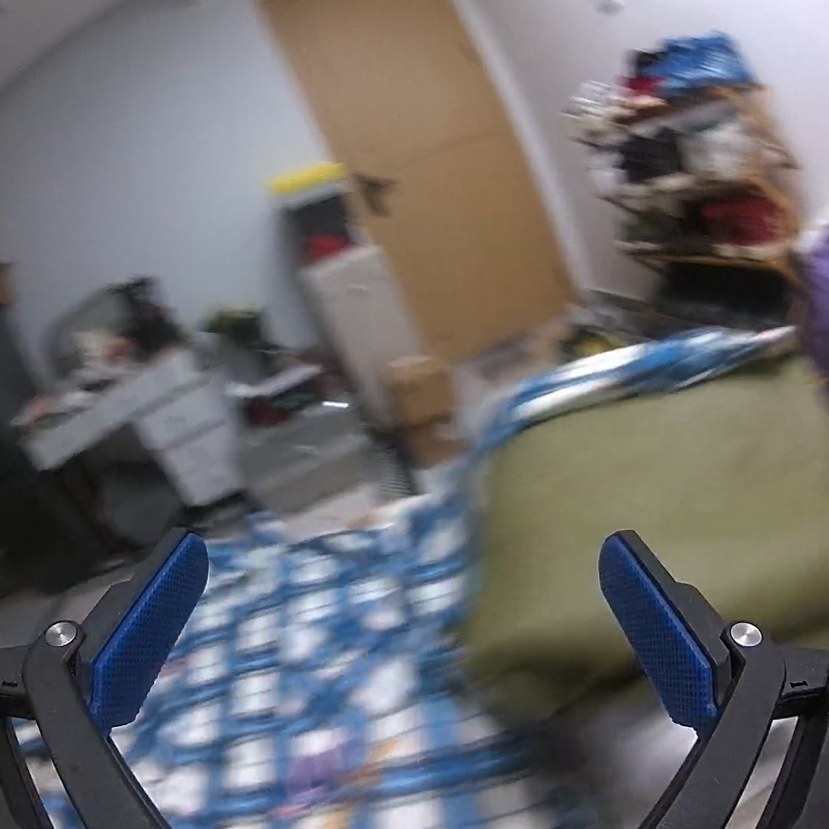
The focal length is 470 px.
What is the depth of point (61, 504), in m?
1.59
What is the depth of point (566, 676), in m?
0.15
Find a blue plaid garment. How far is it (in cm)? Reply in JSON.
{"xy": [305, 718], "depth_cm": 34.5}
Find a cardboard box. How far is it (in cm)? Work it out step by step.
Position in the image: (420, 382)
Opposite edges: (390, 398), (451, 379)
Size in the image = √((451 − 390)² + (398 − 379)²) = 64 px
Physical size ≈ 18.1 cm
Depth = focal length × physical size / size in the image = 470 × 18.1 / 64 = 132.9 cm
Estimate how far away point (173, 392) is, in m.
1.54
